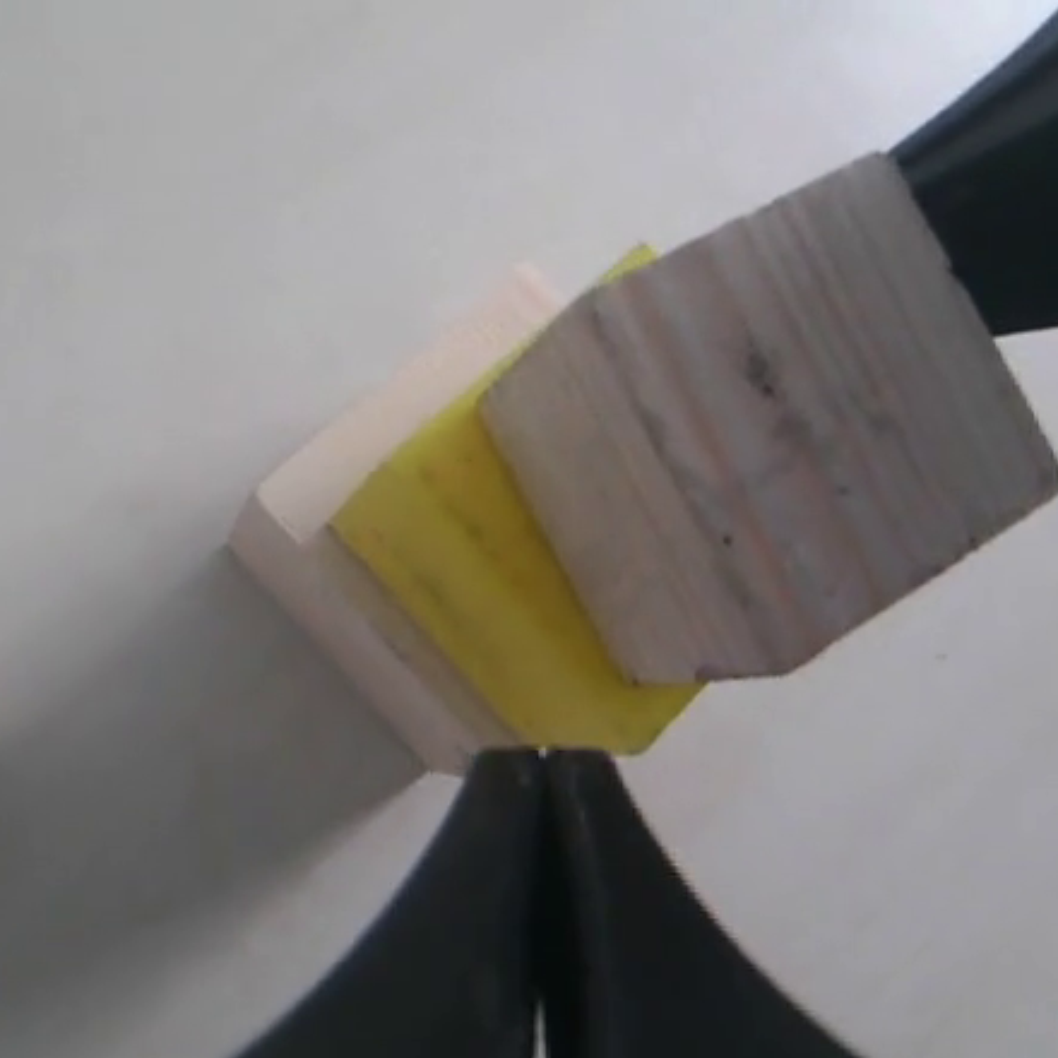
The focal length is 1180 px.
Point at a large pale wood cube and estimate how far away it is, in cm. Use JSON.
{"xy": [773, 426], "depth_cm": 13.9}
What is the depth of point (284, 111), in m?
0.322
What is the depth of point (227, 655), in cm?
29.7
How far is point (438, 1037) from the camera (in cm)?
6.9
